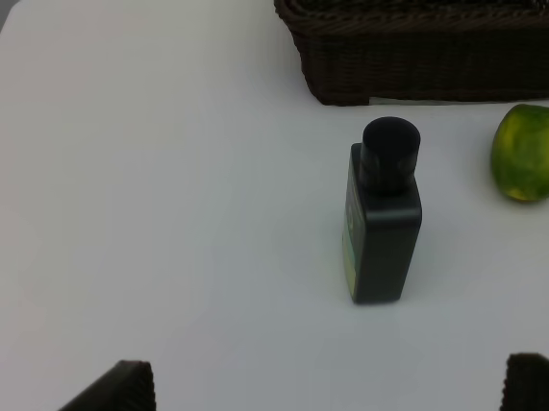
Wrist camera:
Please state whether the green fruit @ (533, 152) is down or up from the dark basket @ (442, 58) in the image frame.
Answer:
down
Starting at the pump bottle in the picture, would you move down or up to reach the dark basket @ (442, 58)?
Answer:
up
Toward which side of the image, left or right, must the pump bottle move to be horizontally centred?
Answer:
left
Which sideways direction should the gripper take to stay clear of the green fruit @ (533, 152)?
Answer:
left
